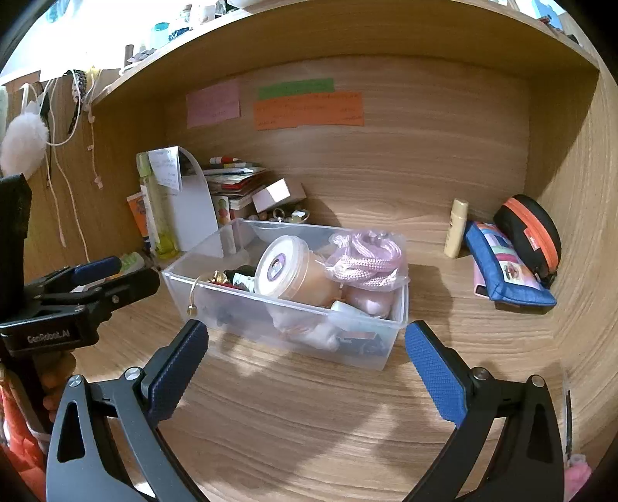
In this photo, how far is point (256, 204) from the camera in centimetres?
40.8

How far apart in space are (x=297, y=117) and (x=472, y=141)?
0.31 metres

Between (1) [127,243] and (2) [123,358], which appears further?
(1) [127,243]

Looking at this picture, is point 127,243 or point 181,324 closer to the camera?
point 181,324

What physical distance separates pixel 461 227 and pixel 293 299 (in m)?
0.30

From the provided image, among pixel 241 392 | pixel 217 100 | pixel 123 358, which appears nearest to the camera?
pixel 241 392

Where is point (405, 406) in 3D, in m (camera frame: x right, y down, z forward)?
(0.089, 0.132, 0.168)

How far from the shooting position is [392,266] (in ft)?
0.65

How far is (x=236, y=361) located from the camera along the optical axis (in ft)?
0.74

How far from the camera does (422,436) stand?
138 mm

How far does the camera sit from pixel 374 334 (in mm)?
179

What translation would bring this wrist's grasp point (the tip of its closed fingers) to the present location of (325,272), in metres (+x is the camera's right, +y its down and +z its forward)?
(0.016, -0.023, 0.081)

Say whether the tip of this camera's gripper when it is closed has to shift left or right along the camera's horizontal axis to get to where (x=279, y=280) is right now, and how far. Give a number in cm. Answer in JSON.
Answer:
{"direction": "left", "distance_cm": 2.4}

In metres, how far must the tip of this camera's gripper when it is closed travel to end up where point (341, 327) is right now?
0.07

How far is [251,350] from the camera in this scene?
240 mm

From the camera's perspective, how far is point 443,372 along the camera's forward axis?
6.7 centimetres

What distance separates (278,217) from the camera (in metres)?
0.40

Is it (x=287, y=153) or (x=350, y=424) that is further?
(x=287, y=153)

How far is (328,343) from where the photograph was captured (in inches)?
8.01

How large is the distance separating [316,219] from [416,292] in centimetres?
24.5

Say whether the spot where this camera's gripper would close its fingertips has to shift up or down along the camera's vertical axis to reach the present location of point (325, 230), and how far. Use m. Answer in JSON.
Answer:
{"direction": "up", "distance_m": 0.073}

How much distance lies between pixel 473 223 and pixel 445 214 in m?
0.06

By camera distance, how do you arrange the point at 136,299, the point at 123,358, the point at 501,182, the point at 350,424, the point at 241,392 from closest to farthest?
the point at 136,299 < the point at 350,424 < the point at 241,392 < the point at 123,358 < the point at 501,182

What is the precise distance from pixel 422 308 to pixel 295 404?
192 mm

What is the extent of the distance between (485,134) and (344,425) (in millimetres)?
456

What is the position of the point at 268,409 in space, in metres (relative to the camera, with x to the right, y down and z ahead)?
(-0.032, 0.135, 0.178)

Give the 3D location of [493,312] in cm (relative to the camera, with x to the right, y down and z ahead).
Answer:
(25.4, 7.4, 24.2)
